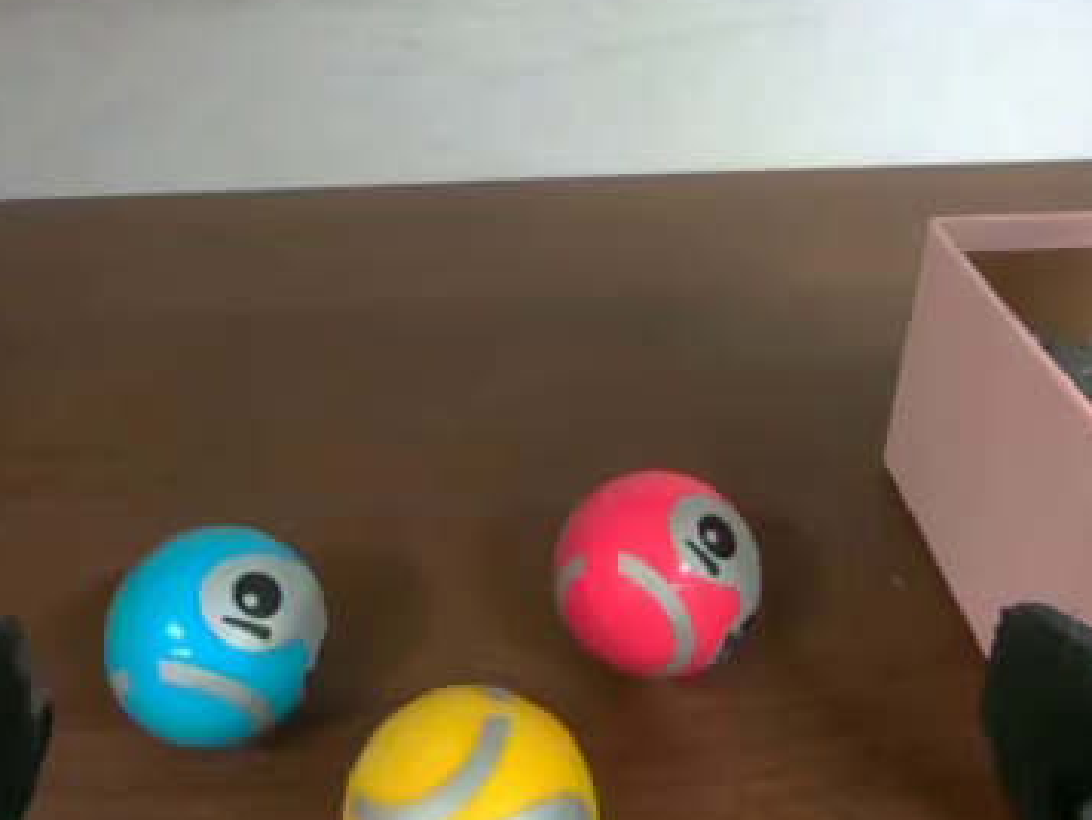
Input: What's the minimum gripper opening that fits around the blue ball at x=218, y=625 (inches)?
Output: 2.1
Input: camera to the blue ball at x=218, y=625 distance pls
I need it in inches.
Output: 9.9
